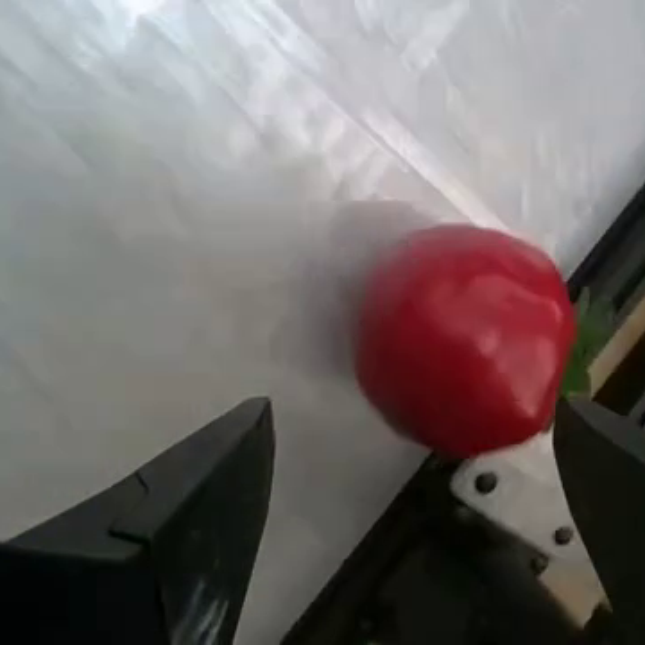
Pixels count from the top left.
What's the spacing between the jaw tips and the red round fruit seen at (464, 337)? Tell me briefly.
Straight-line range from the fingertips to the red round fruit seen at (464, 337): 5.0 centimeters.
